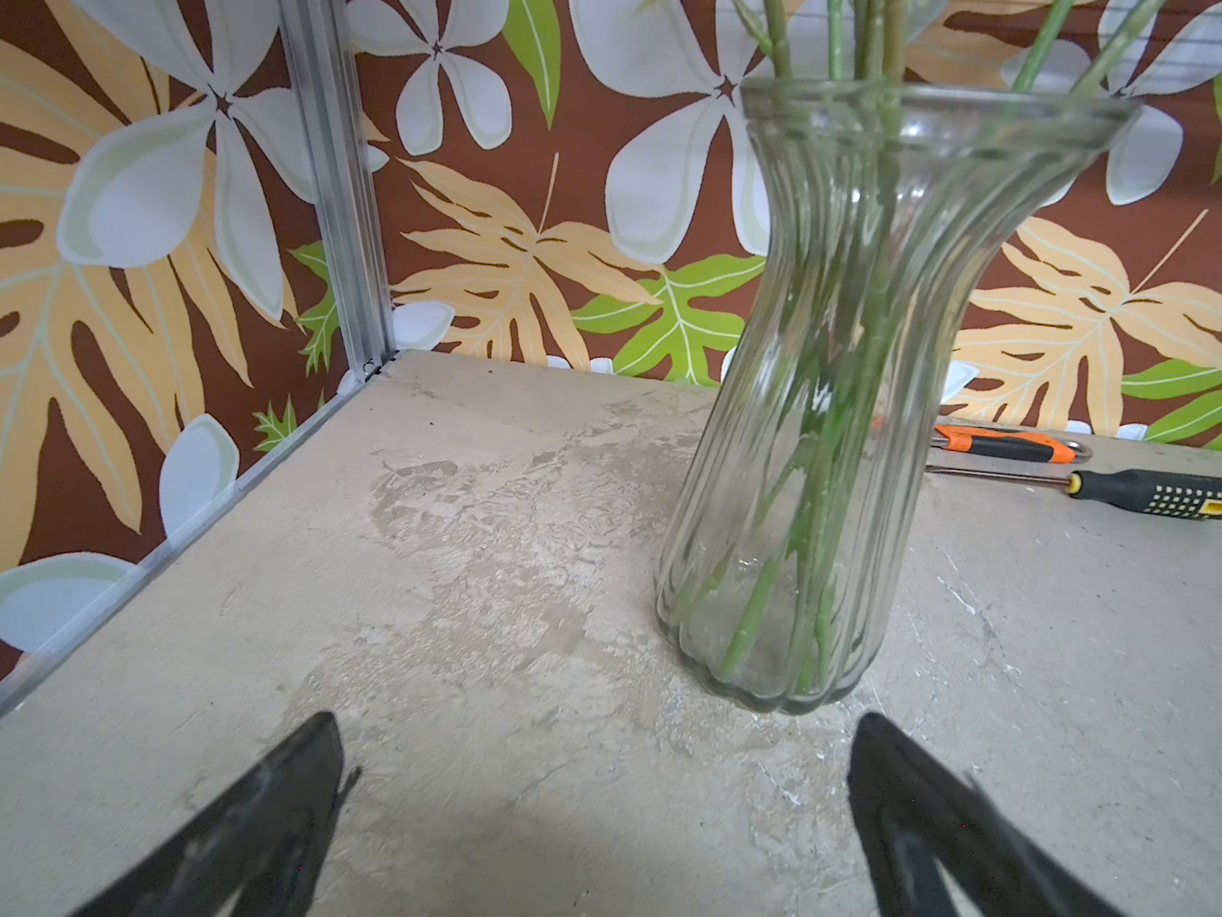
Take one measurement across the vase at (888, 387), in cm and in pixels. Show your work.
True size: about 21.0 cm
Edge pixels: (835, 699), (941, 88)
Size in pixels = sqrt((941 - 835)^2 + (699 - 88)^2) = 620 px
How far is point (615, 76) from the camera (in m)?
0.401
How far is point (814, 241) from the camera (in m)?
0.148
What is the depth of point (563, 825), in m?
0.188
